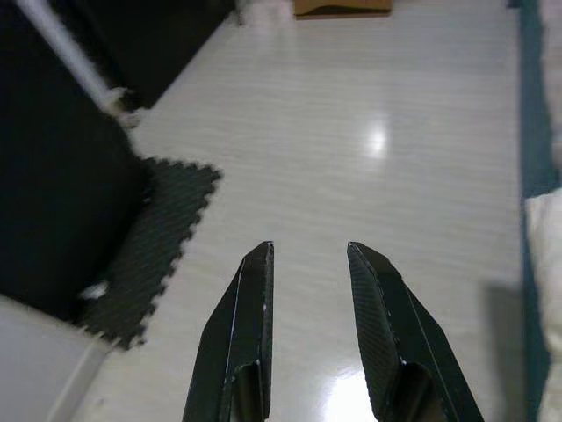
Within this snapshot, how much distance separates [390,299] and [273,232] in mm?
867

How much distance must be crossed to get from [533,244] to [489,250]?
1.249 feet

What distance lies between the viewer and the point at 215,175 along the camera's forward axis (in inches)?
43.15

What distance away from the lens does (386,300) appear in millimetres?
80

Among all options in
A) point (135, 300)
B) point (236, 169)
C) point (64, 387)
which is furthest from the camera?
point (236, 169)

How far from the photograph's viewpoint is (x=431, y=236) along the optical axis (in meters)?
0.863

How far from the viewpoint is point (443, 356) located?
0.229 feet

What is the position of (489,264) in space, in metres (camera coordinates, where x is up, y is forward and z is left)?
(-0.126, 0.812, -0.471)

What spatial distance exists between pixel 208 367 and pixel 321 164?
3.279 ft

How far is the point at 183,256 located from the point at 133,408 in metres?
0.358

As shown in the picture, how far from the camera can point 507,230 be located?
0.841 meters

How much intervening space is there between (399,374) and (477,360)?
78.7cm

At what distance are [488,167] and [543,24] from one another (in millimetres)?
382

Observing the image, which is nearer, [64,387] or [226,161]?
[64,387]

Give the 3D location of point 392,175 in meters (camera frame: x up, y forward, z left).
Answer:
(0.089, 0.978, -0.302)

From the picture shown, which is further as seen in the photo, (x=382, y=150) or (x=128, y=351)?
(x=382, y=150)

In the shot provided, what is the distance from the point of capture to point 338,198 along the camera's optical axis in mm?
966

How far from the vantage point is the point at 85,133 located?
2.680 feet

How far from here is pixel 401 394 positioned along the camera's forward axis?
0.238 feet

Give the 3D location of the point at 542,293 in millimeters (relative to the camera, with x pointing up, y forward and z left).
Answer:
(-106, 449, -325)

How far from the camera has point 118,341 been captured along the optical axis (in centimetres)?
85.8

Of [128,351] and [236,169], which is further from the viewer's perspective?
[236,169]

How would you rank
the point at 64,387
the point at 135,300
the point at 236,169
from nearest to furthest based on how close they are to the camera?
the point at 64,387 < the point at 135,300 < the point at 236,169
